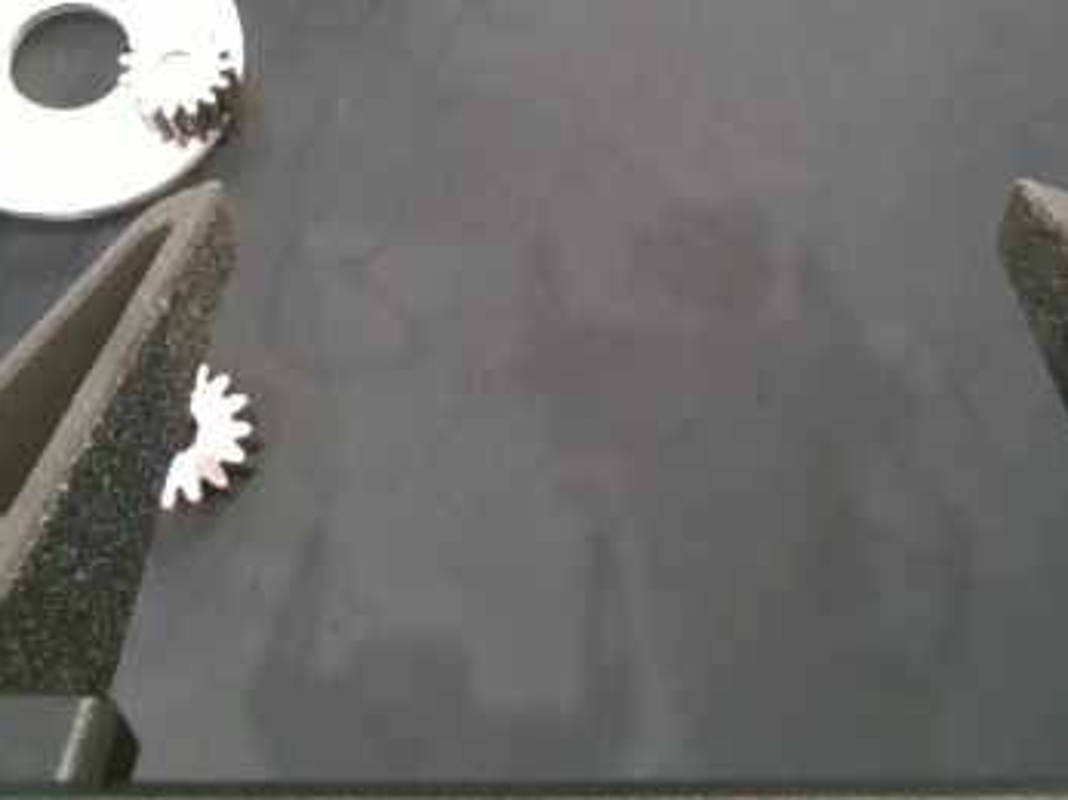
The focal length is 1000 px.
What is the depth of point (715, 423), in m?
0.392
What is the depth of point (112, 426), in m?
0.089
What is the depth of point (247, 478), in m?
0.368
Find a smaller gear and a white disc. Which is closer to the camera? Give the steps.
Smaller gear: pixel (213, 463), depth: about 34.5 cm
White disc: pixel (50, 164), depth: about 39.1 cm
Depths: 34.5 < 39.1
Closer to the camera: smaller gear
